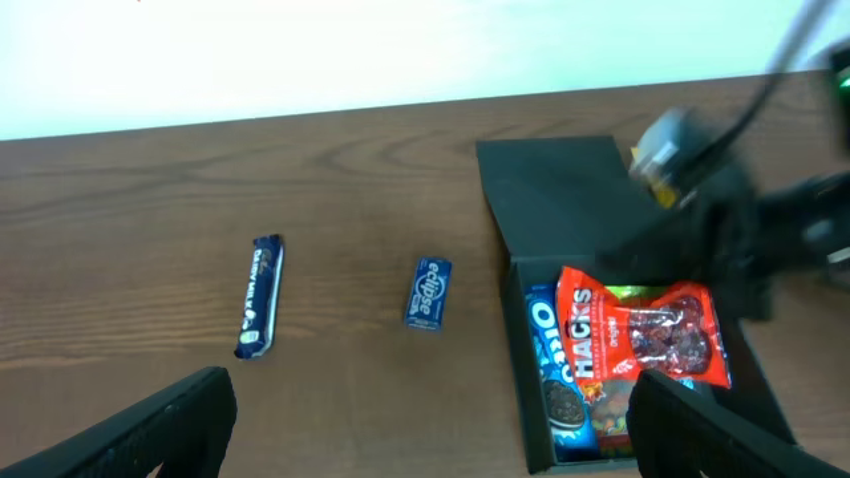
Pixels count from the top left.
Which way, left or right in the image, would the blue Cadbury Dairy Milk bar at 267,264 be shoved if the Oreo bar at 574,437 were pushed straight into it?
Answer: left
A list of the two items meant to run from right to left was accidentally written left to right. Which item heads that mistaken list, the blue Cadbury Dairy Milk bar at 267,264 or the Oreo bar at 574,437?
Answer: the blue Cadbury Dairy Milk bar
